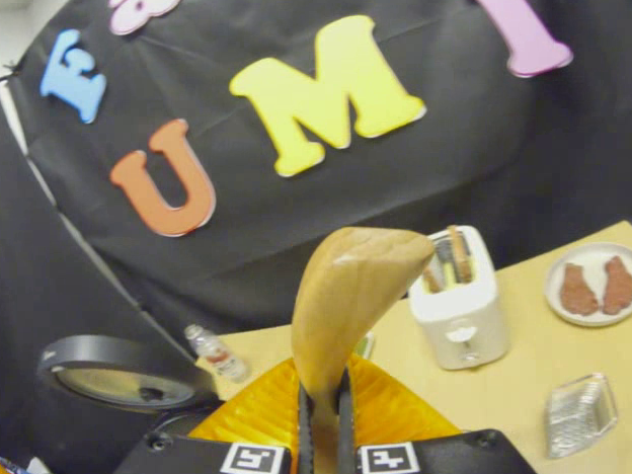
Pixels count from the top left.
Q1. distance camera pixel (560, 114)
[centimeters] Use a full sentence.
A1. The distance from the camera to pixel (560, 114) comes out to 52.6 cm.

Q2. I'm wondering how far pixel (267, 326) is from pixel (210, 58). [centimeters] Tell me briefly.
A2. The 3D distance between pixel (210, 58) and pixel (267, 326) comes to 85.5 cm.

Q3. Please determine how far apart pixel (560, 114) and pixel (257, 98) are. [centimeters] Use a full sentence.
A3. A string stretched from pixel (560, 114) to pixel (257, 98) would measure 70.1 cm.

